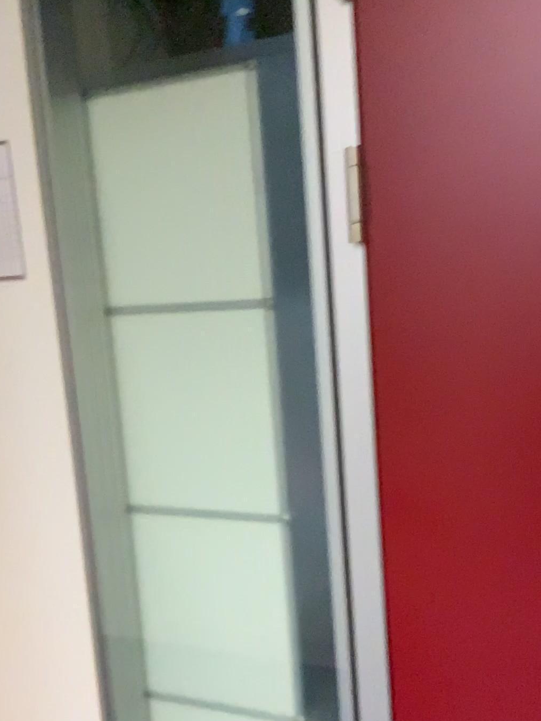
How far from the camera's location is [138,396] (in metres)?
1.47

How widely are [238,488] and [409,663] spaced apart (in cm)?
40

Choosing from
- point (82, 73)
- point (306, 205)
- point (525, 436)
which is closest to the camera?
point (525, 436)

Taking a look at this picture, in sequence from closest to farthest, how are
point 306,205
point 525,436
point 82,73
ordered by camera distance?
1. point 525,436
2. point 306,205
3. point 82,73

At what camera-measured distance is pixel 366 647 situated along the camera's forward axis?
121 centimetres

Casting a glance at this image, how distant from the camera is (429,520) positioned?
1151 millimetres

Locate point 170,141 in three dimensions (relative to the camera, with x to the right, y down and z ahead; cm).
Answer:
(-16, -35, 139)

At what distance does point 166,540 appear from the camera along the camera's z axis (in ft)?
4.89

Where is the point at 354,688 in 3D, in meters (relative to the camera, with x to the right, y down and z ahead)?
(0.12, 0.48, 1.23)

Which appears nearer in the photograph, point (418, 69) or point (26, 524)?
point (418, 69)

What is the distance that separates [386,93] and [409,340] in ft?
1.04

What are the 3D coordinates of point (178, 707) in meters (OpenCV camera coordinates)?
(-0.17, 0.63, 1.53)

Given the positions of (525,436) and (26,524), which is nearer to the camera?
(525,436)

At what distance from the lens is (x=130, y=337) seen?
1.47 metres

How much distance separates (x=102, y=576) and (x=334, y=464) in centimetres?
51

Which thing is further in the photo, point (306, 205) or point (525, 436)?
point (306, 205)

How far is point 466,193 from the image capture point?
1075 mm

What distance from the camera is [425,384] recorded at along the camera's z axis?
1.13 m

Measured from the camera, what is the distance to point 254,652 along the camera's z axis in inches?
56.6

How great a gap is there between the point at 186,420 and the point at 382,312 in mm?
446

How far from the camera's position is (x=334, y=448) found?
3.92 ft

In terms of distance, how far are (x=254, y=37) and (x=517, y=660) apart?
1007mm

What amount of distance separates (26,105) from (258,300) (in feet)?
1.55
